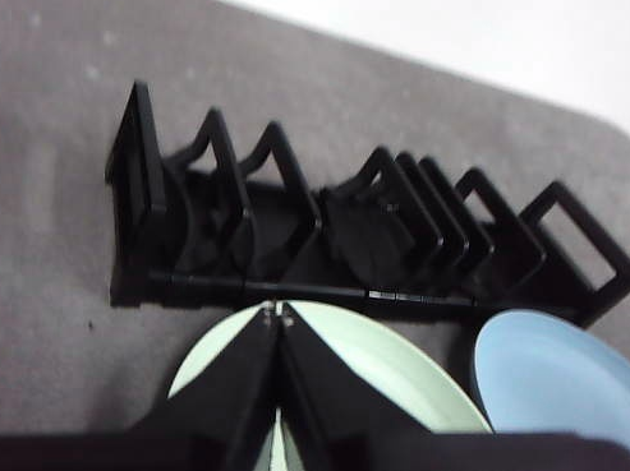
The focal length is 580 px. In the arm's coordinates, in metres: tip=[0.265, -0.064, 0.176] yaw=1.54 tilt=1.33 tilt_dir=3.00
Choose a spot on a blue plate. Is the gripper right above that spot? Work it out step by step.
Blue plate: at (546, 377)
Where the gripper would land: below the picture
Offset right in the picture ≈ 0.290 m
Offset up in the picture ≈ 0.188 m
Picture right, in the arm's axes = (cos(yaw), sin(yaw)) = (cos(1.54), sin(1.54)) = (0.031, 1.000)
Picture up, in the arm's axes = (-sin(yaw), cos(yaw)) = (-1.000, 0.031)
Move = offset right × picture right + offset up × picture up = 0.290 × (0.031, 1.000) + 0.188 × (-1.000, 0.031) = (-0.179, 0.296) m
Target = tip + move = (0.265, -0.064) + (-0.179, 0.296) = (0.086, 0.232) m
Length of the move = √((-0.179)² + 0.296²) = 0.346 m
Lined up (within 0.02 m)? 0.346 ≥ 0.02, so no
